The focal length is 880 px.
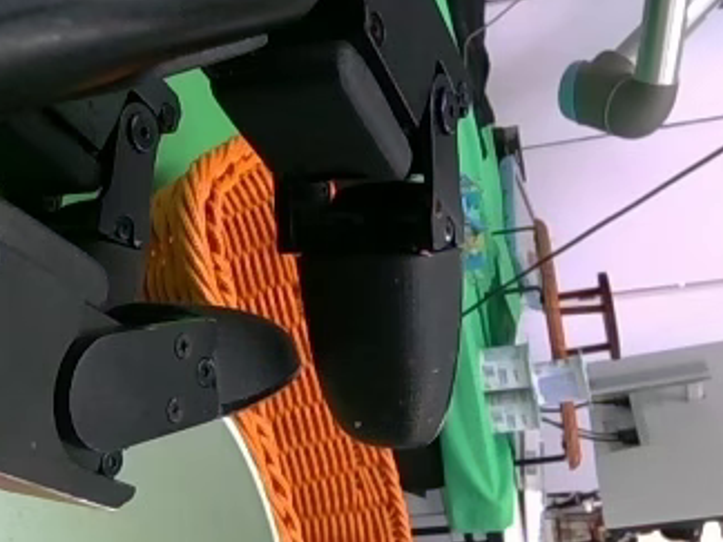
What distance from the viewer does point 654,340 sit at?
2.137 meters

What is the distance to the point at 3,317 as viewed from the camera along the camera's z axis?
0.090 meters

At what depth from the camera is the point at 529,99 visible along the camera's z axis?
1.966 metres

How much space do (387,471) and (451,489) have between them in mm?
532

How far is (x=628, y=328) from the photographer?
2.130 m

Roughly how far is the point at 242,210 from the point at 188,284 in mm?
164

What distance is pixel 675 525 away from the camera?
4.248ft

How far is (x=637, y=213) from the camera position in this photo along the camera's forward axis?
80.48 inches

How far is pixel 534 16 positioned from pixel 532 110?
21.4 centimetres

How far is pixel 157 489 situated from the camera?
0.281 m

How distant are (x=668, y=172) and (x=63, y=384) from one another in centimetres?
205.2

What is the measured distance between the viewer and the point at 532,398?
1.055 m

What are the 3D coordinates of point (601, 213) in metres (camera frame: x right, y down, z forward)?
(0.565, -0.138, 2.066)

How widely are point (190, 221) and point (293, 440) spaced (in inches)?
8.63

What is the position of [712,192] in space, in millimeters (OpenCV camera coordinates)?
(799, -179, 1989)

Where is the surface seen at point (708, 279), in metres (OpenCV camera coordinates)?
(0.821, 0.020, 2.078)

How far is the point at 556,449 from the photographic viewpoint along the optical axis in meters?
1.242
